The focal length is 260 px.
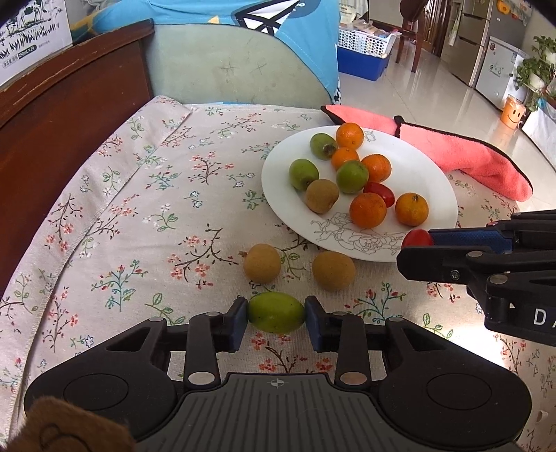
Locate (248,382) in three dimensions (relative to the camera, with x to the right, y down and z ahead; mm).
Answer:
(-8, 36, 60)

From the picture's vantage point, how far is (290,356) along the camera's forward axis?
15.7 cm

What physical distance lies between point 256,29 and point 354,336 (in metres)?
0.40

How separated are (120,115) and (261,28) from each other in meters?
0.24

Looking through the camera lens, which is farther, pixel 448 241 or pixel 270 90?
pixel 270 90

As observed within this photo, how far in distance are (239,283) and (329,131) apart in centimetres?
22.0

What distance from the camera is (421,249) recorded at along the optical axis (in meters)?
0.12

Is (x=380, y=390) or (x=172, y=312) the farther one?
(x=172, y=312)

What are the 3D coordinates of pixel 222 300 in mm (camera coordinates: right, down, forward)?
(-40, 43, 180)

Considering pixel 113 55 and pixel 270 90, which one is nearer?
pixel 113 55

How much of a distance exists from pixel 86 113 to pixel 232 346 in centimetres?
31.8

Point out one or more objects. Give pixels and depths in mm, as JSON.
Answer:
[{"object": "floral tablecloth", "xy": [139, 216], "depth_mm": 230}, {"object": "green fruit", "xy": [276, 312], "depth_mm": 138}, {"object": "white plate", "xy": [434, 180], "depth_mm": 246}]

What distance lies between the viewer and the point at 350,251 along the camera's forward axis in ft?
0.62

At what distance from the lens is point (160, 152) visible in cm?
30.5

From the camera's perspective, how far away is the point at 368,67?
4.446 ft

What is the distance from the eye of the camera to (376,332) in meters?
0.09

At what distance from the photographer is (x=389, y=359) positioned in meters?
0.08

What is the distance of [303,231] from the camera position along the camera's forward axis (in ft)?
0.67
